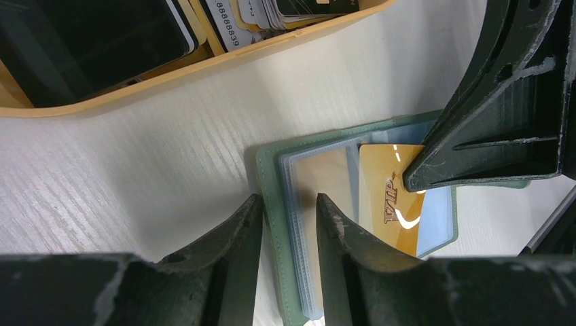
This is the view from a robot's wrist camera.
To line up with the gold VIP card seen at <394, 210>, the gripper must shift right.
